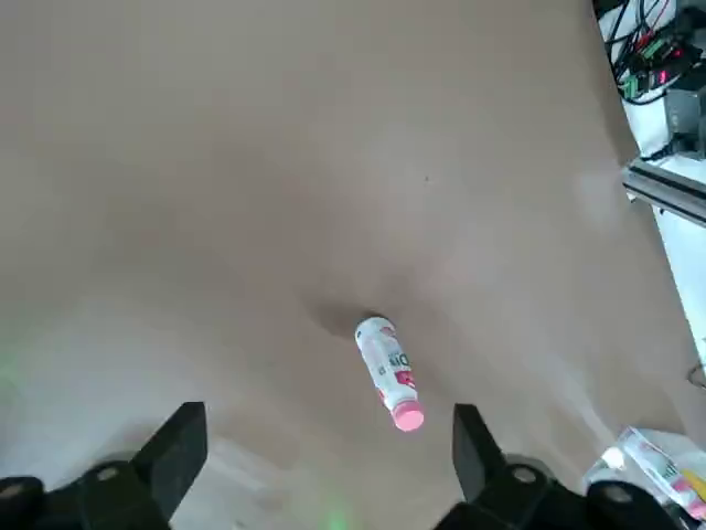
Which way should the end effector shift to line up with the pink cap at pixel x=408, y=414, left or right? -> Right.
please estimate depth for the pink cap at pixel x=408, y=414
I need it in millimeters. -> Roughly 569 millimetres.
